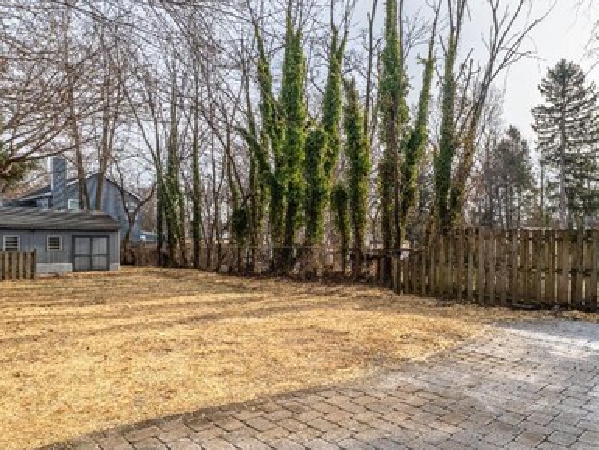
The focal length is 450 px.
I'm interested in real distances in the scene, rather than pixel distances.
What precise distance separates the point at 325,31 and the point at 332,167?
10297mm

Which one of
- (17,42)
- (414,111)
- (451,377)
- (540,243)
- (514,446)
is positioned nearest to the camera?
(514,446)

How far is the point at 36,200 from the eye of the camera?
95.2 feet

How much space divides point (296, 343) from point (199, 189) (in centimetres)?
1652

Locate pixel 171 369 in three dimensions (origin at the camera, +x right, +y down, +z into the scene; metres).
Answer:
(-1.18, 1.37, 4.32)

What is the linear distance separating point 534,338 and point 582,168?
91.3 feet

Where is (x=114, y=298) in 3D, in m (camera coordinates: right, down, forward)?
(-4.01, 1.63, 10.26)

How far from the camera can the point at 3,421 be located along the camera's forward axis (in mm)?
3182

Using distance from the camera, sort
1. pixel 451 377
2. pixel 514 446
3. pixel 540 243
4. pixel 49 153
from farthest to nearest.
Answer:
pixel 49 153 → pixel 540 243 → pixel 451 377 → pixel 514 446

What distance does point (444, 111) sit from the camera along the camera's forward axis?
11901 mm

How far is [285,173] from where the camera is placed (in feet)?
49.9

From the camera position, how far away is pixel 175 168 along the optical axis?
2251cm

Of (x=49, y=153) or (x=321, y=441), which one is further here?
(x=49, y=153)

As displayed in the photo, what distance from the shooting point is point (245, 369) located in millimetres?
4272

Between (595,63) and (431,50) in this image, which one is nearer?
(595,63)

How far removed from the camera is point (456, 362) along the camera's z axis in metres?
4.34

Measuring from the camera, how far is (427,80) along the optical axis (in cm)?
1247

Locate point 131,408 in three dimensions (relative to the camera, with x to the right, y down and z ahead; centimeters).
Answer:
(-119, 133, 331)

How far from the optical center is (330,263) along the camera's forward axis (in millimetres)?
13403

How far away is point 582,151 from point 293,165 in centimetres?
2315

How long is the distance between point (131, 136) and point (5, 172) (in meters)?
12.9

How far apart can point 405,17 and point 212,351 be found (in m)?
12.0
